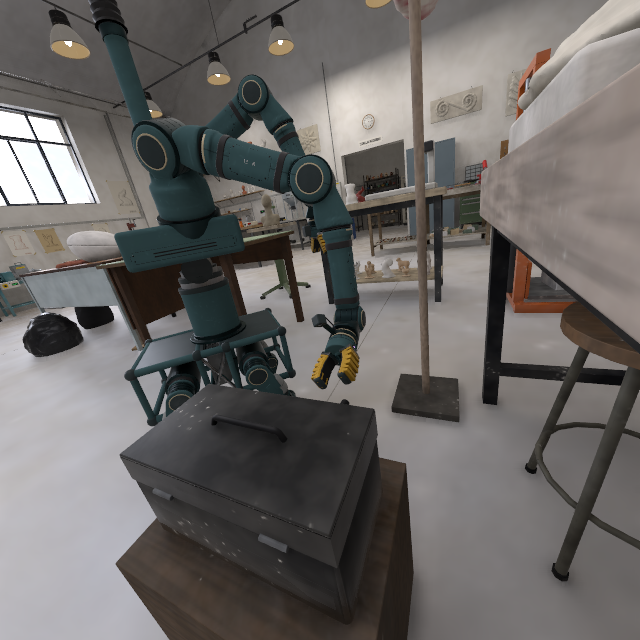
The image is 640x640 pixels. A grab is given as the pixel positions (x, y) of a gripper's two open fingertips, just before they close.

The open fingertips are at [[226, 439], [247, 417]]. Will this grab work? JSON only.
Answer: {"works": true}

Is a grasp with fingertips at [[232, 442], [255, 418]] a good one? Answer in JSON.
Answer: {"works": true}

